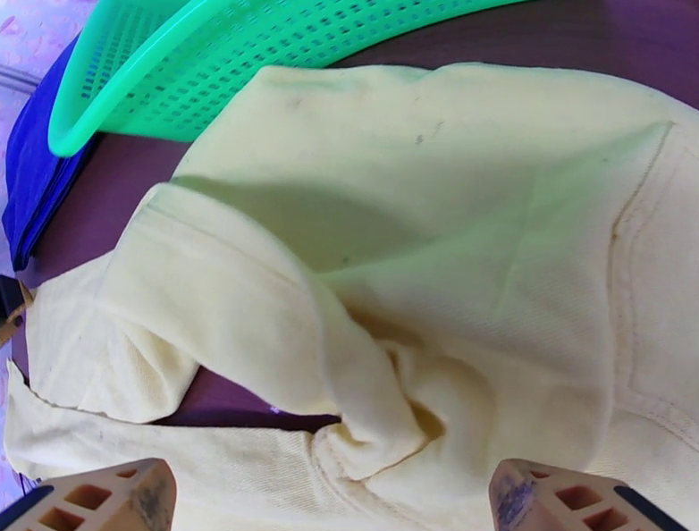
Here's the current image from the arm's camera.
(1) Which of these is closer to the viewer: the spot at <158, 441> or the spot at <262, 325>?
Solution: spot at <262, 325>
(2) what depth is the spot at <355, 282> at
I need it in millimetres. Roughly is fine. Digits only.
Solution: 145
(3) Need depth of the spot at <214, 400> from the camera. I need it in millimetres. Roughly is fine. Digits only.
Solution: 191
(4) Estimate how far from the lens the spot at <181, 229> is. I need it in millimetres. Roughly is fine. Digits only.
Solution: 165
